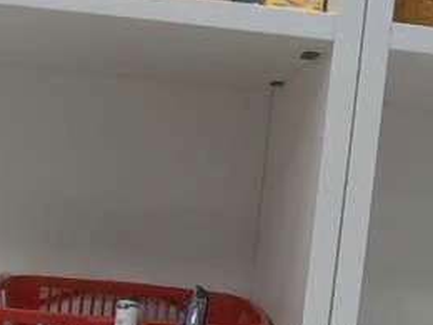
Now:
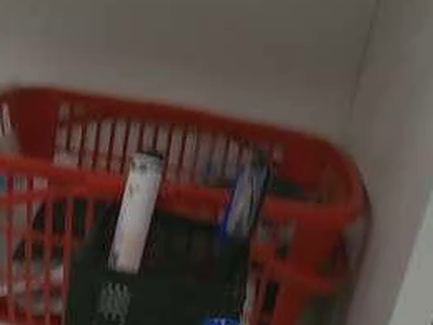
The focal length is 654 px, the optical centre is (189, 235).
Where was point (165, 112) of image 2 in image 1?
[122, 286]
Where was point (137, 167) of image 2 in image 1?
[122, 307]
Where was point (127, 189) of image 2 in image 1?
[116, 321]
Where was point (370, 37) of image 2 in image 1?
[259, 224]
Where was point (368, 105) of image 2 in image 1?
[265, 266]
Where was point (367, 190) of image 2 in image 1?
[271, 319]
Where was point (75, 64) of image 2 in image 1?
[51, 258]
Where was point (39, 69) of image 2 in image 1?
[23, 263]
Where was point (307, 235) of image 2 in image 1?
out of view
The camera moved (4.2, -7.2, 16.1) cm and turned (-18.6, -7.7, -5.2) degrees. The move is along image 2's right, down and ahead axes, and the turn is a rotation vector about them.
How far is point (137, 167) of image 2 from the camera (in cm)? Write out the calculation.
Same point in image 1: (122, 307)
Lens distortion: small
Corrected for the turn = (122, 307) rotated by (18.6, 7.7, 5.2) degrees = (214, 90)
Parallax in x = 214 - 137 = 77 px
Pixels from centre = 214 - 189 = 25 px
Depth = (focal length · move right - pixels from centre · move ahead) / parallax = (654 · 4.2 - 25 · 16.1) / 77 = (2746.8 - 402.5) / 77 = 2344.3 / 77 = 30.4 cm
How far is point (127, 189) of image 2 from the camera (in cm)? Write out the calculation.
Same point in image 1: (116, 321)
Lens distortion: small
Corrected for the turn = (116, 321) rotated by (18.6, 7.7, 5.2) degrees = (207, 104)
Parallax in y = 104 - 189 = -85 px
Pixels from centre = 104 - 235 = -131 px
Depth = (focal length · move down - pixels from centre · move ahead) / parallax = (654 · (-7.2) - (-131) · 16.1) / (-85) = (-4708.8 - (-2109.1)) / (-85) = -2599.7 / (-85) = 30.6 cm
